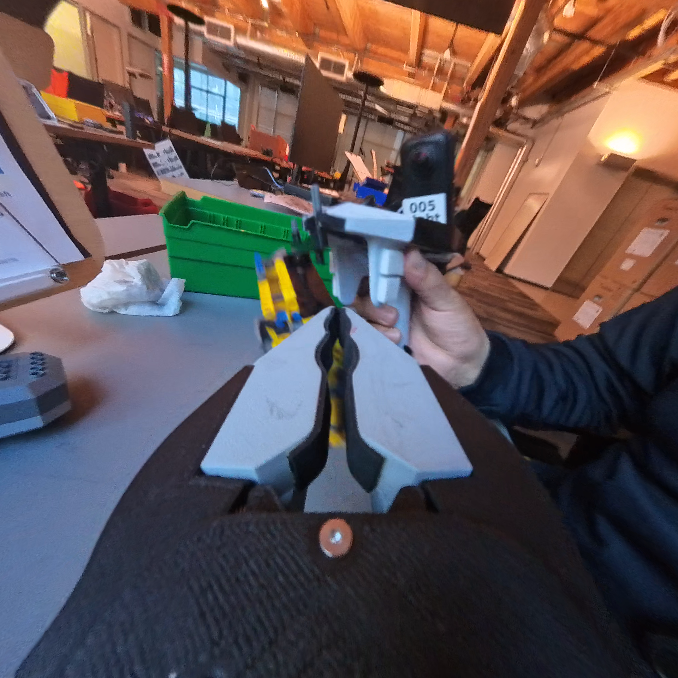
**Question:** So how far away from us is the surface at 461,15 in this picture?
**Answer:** Its depth is about 2.799 metres.

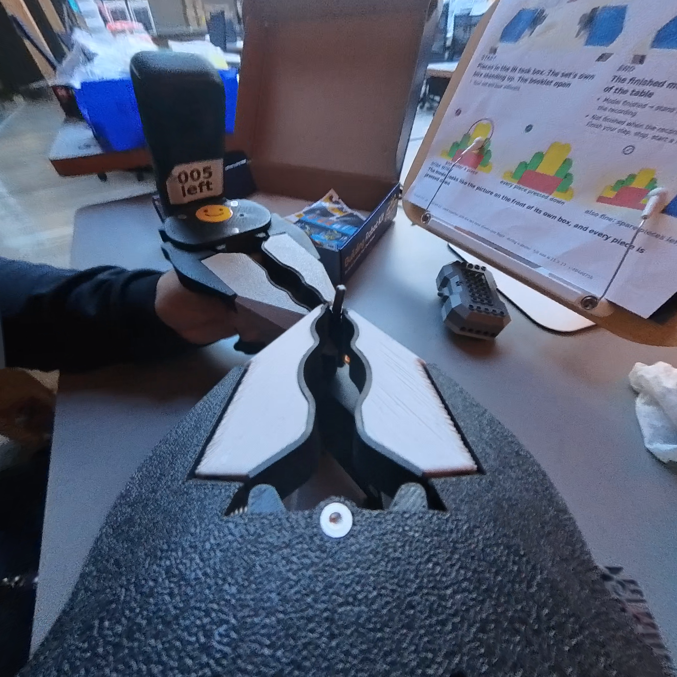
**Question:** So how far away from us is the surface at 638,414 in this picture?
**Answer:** Its depth is about 0.246 metres.

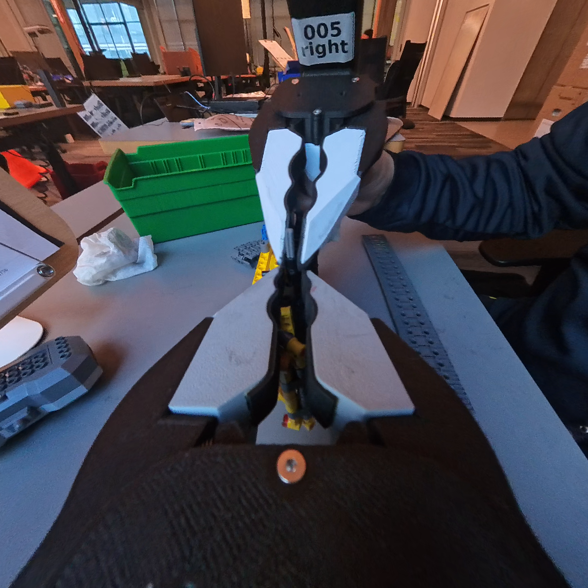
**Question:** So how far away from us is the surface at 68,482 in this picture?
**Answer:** Its depth is about 0.168 metres.

